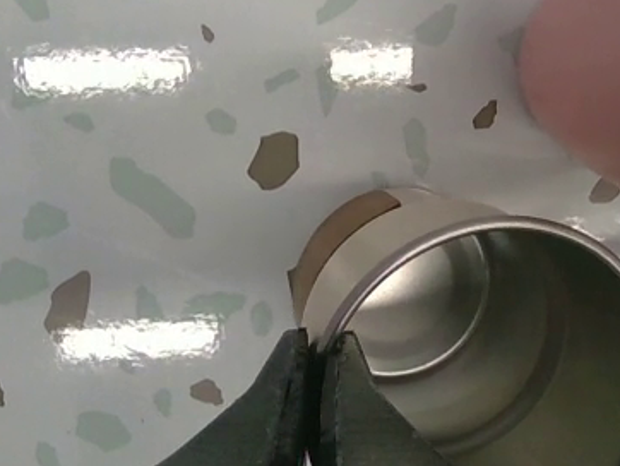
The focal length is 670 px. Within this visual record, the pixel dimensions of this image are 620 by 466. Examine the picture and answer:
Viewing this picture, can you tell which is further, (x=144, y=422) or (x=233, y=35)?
(x=144, y=422)

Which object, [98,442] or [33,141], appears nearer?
[33,141]

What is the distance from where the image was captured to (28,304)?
0.213 meters

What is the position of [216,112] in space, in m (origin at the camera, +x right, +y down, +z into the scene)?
(-0.028, -0.036, 0.202)

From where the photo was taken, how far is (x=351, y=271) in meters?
0.149

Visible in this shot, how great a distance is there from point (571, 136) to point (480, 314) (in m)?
0.066

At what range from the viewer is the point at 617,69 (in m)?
0.117

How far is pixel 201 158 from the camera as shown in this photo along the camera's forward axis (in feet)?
0.673

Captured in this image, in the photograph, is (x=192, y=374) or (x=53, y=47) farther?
(x=192, y=374)

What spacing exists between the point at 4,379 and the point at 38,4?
0.115m

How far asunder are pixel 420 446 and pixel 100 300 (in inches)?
6.00

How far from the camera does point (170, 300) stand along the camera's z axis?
0.214 metres

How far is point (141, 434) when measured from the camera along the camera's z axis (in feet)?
0.735

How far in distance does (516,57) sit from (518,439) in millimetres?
113

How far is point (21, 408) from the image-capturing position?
221 millimetres

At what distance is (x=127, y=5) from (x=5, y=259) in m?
0.085

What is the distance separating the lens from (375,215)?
0.184m

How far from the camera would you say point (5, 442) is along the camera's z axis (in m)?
0.223

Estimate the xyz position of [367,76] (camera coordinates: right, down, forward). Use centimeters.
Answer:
(1.8, -4.7, 20.1)

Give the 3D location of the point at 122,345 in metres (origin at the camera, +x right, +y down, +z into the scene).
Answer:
(-0.059, 0.036, 0.217)

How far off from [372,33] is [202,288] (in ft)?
0.310
